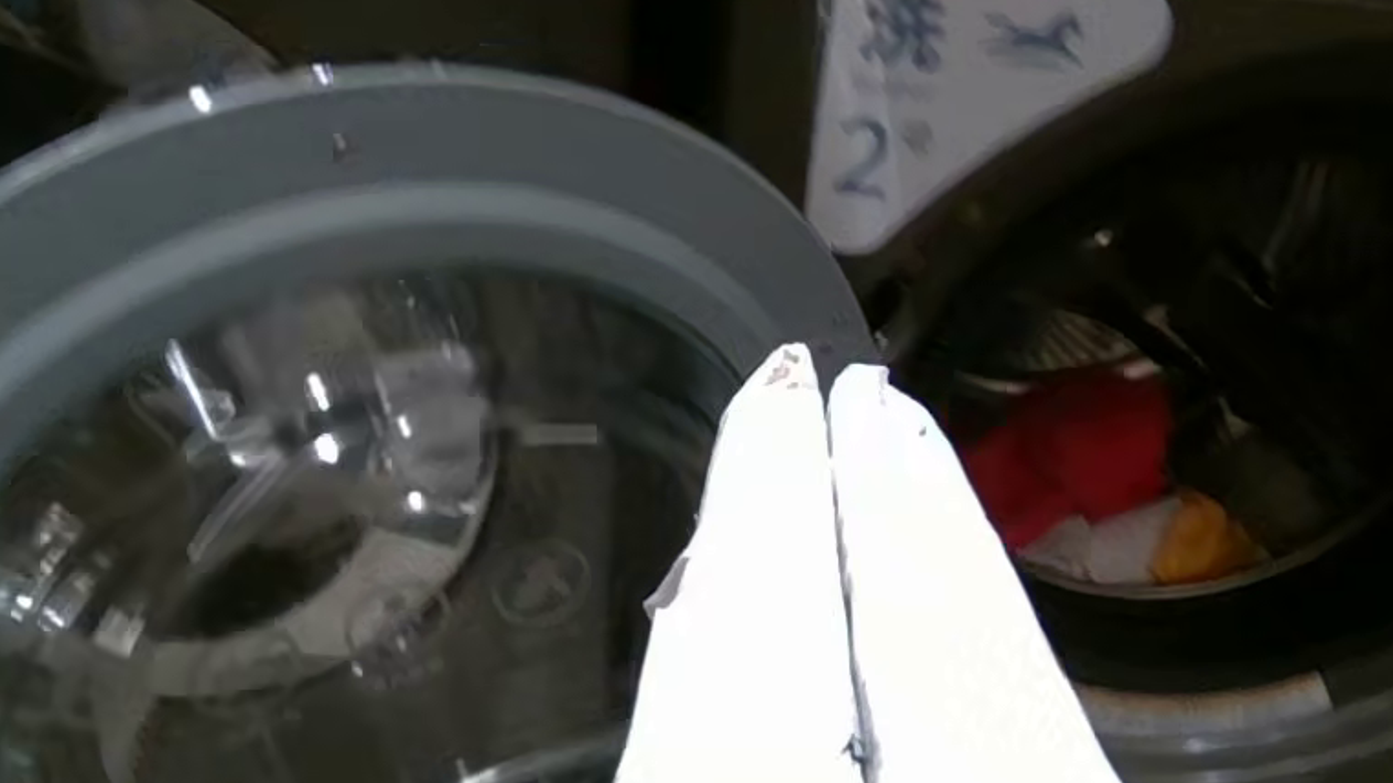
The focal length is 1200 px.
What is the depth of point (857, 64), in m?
0.537
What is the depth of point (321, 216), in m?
0.424
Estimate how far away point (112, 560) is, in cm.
46.2
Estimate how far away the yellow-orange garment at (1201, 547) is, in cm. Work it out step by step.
Real size: about 6.6 cm
Opposite edges: (1165, 531), (1245, 568)
Size in the image = sqrt((1245 - 1165)^2 + (568 - 531)^2) = 88 px
Distance from the camera = focal length * real size / size in the image = 1200 * 6.6 / 88 = 90.0 cm
